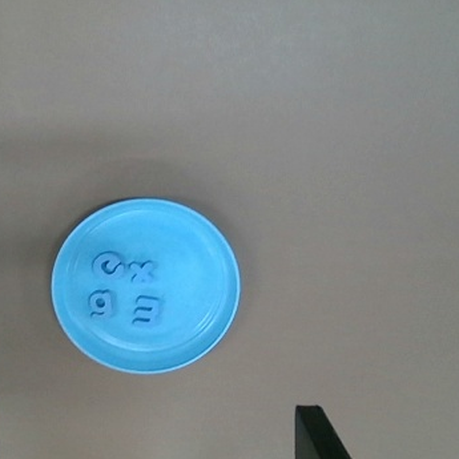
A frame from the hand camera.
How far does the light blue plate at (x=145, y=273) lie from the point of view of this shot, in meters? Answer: 0.557 meters
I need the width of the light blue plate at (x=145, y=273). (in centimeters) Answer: 19.7 centimeters
